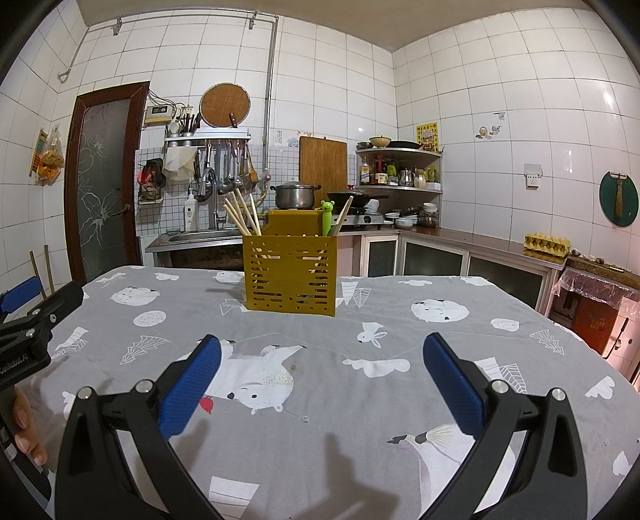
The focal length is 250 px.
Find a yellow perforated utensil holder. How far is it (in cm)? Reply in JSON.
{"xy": [290, 273], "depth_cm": 39.1}
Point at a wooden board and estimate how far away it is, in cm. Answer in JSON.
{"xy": [323, 157], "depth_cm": 185.8}
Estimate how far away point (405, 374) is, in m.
0.247
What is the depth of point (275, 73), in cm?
150.5
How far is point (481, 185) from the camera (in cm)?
153.1
